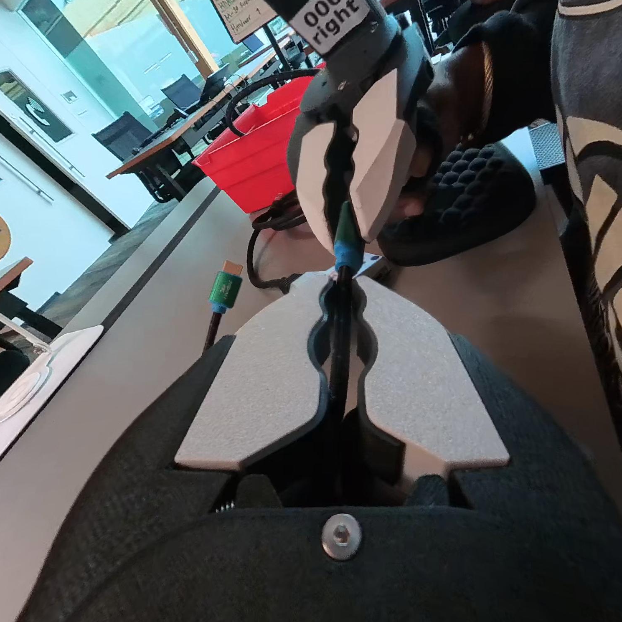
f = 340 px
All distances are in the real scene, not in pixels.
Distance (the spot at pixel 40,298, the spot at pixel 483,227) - 5.1 meters
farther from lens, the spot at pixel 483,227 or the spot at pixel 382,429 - the spot at pixel 483,227
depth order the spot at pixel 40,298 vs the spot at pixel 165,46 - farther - the spot at pixel 165,46
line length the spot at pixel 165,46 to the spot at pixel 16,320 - 4.1 meters
